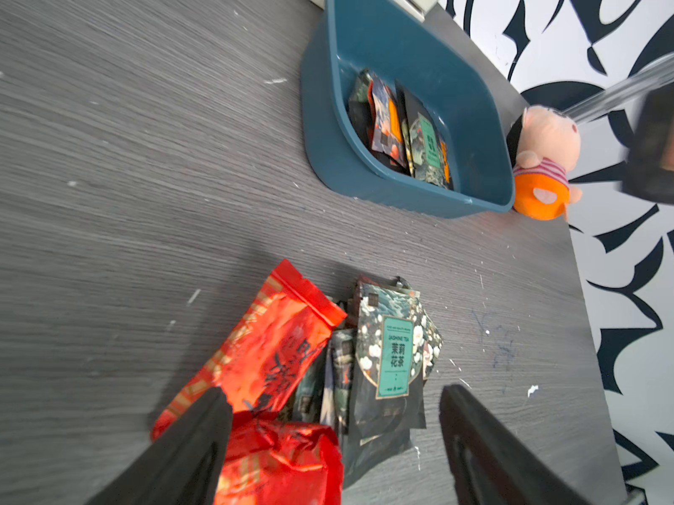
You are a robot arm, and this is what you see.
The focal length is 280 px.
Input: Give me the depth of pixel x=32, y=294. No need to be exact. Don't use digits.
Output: twelve centimetres
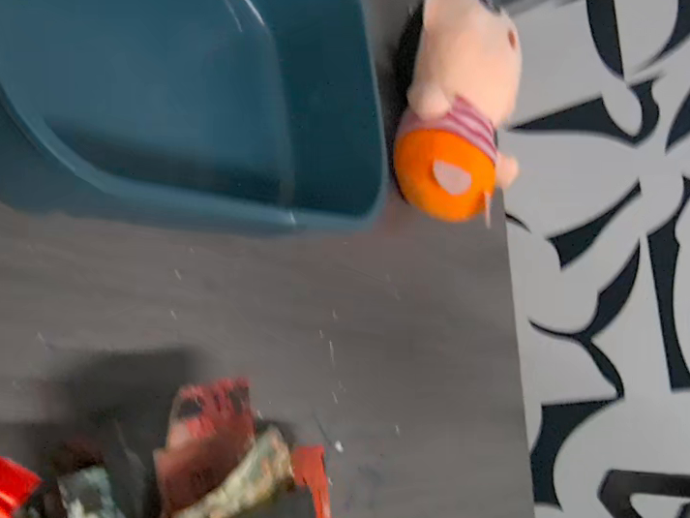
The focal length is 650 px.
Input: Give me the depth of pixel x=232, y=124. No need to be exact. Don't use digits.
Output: thirty-eight centimetres
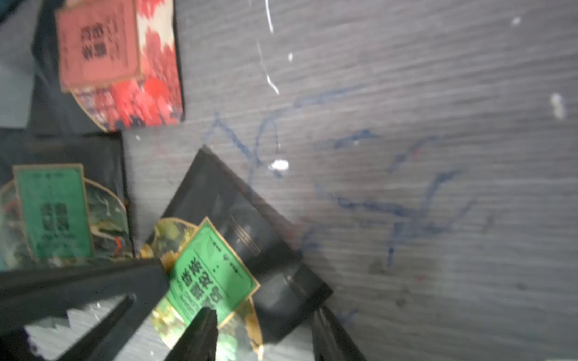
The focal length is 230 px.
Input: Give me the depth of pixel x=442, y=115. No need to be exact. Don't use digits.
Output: eight centimetres
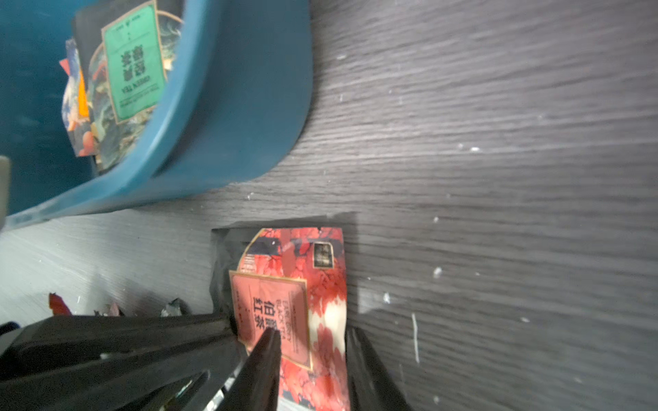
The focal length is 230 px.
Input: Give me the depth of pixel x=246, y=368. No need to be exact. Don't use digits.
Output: seven centimetres
